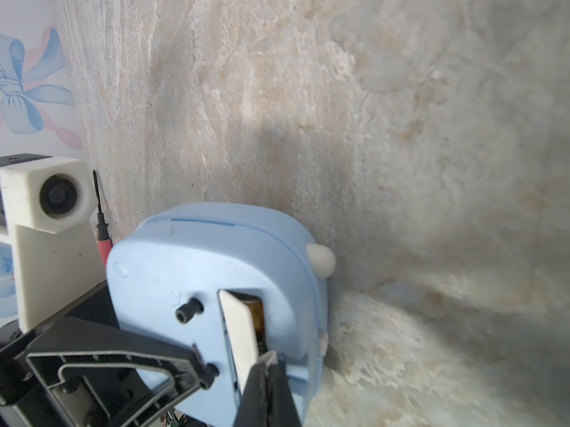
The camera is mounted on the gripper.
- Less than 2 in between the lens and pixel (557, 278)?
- no
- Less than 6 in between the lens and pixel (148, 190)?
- no
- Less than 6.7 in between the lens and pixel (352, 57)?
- yes
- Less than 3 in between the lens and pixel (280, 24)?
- no
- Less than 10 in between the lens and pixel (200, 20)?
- yes
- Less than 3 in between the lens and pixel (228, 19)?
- no
